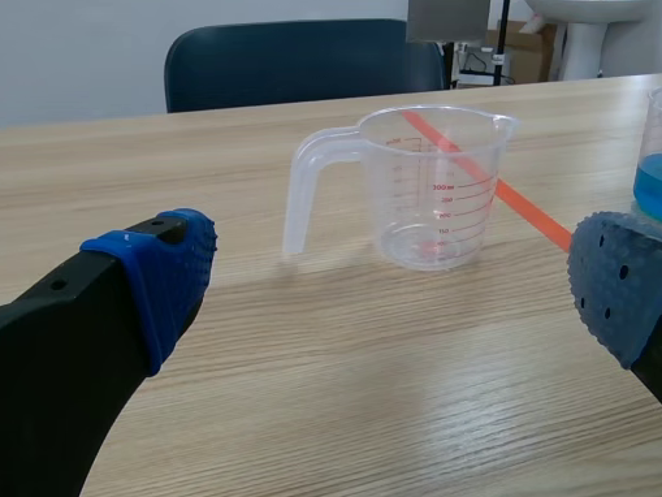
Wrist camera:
i need the depth for the point at (x=94, y=411)
8.7 centimeters
Depth of the point at (x=360, y=246) minus depth of the point at (x=542, y=355)?
10.0 centimeters
Depth order question: does the point at (x=501, y=94) come after the point at (x=435, y=393) going away from the camera? Reply YES or NO.
YES
Need to know the nearer one: the point at (x=159, y=379) or the point at (x=364, y=27).
the point at (x=159, y=379)
